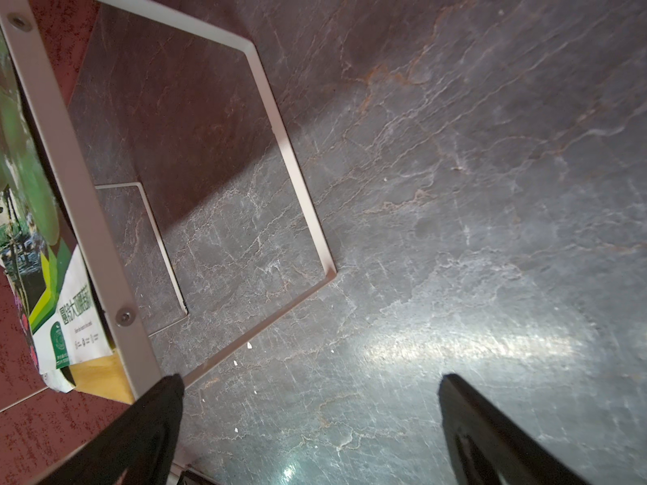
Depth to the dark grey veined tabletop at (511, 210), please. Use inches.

6.5 in, roughly.

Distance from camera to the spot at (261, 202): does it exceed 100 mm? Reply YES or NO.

YES

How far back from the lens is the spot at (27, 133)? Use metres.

The depth is 0.107 m.

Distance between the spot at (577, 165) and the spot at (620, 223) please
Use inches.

It comes to 1.3 in.

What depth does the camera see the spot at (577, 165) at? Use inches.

Roughly 5.7 in.

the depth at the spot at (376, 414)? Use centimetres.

Roughly 25.2 cm.

